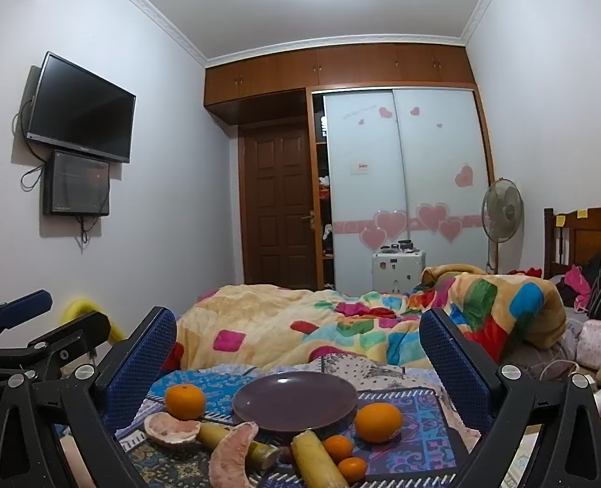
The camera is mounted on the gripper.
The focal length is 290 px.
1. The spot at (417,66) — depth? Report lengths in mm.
2022 mm
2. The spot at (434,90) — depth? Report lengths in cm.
202.8 cm
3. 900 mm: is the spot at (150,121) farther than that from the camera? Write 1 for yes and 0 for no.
1
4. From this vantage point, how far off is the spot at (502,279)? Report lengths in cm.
66.4 cm
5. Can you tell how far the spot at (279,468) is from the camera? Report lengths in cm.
26.3 cm
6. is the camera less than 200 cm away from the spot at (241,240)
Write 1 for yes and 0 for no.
0
